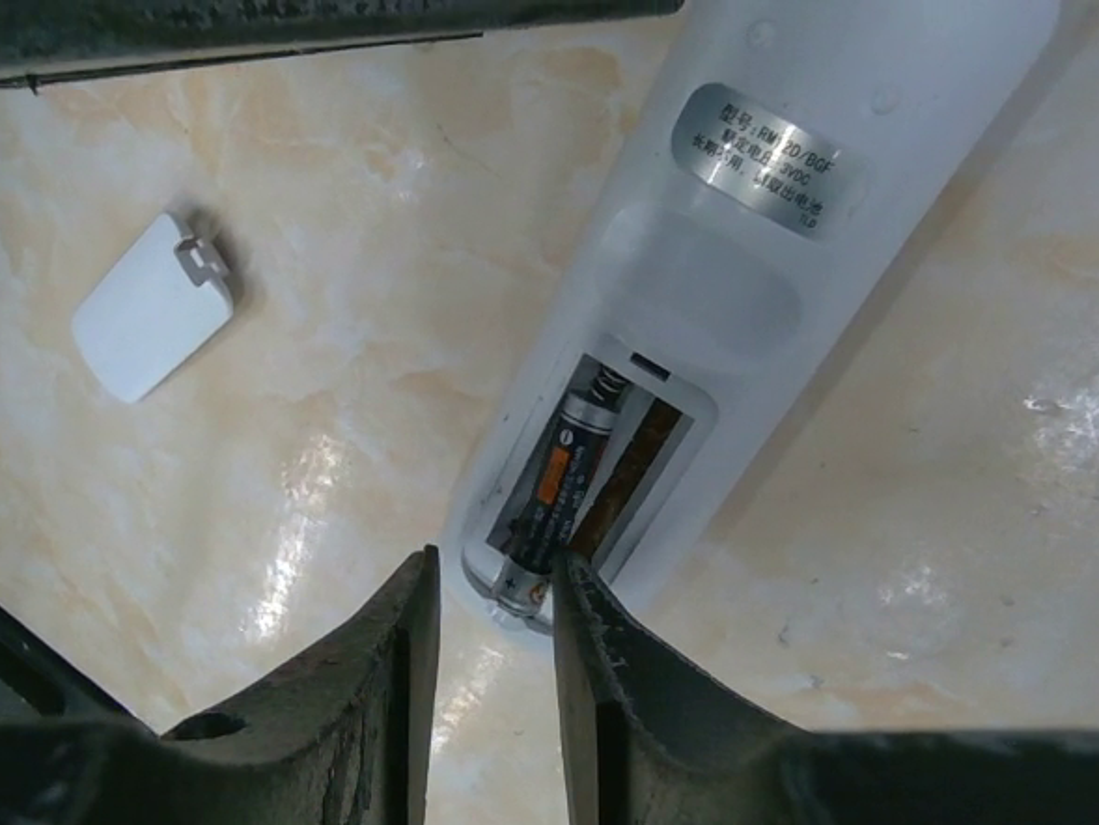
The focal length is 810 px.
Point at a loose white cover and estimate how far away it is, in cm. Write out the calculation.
Pixel: (152, 308)
Endpoints: (113, 269), (194, 351)
Span in the image = √((194 - 113)² + (351 - 269)²) = 115 px
True span ≈ 2.8 cm
Distance from the camera = focal length · true span / span in the image = 810 · 2.8 / 115 = 19.7 cm
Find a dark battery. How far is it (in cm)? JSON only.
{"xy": [560, 489], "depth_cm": 14.6}
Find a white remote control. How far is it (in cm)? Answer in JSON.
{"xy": [745, 279], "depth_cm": 11.9}
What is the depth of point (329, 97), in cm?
15.8
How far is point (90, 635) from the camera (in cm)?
26.9
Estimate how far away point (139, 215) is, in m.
0.189
